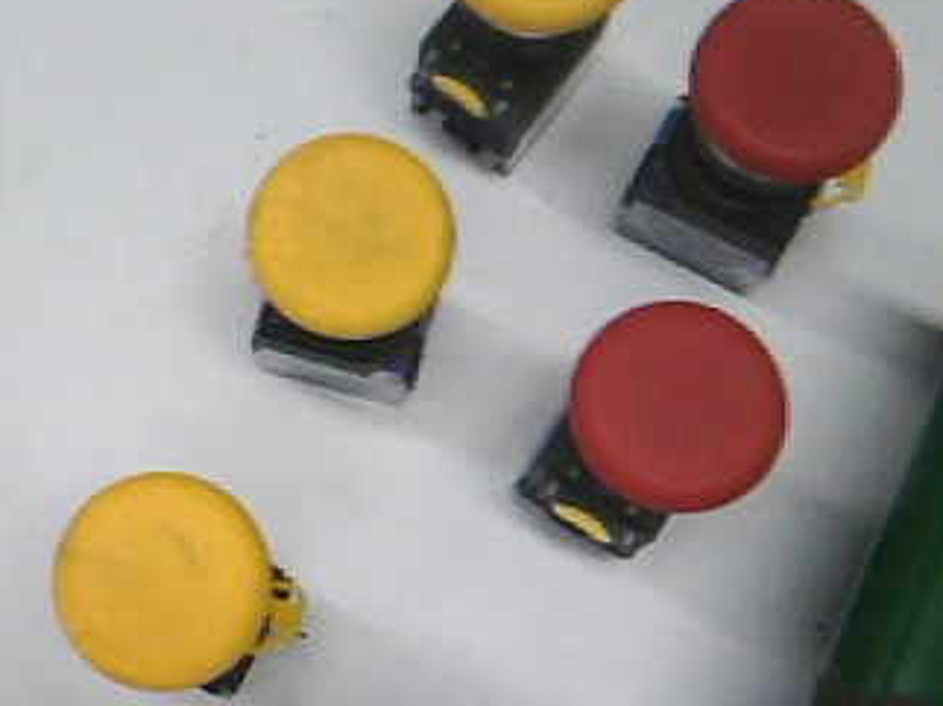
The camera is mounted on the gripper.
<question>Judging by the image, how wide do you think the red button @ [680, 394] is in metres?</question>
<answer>0.037 metres</answer>
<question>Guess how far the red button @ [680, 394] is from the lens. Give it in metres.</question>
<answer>0.253 metres</answer>
